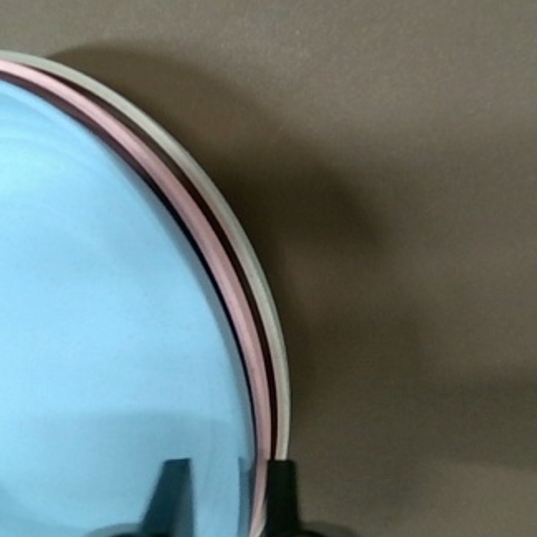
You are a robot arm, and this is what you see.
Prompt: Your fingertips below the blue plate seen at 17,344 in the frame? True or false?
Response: True.

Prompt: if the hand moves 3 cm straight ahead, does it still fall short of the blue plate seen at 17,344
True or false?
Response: True.

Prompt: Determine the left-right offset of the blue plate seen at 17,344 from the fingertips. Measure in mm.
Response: 78 left

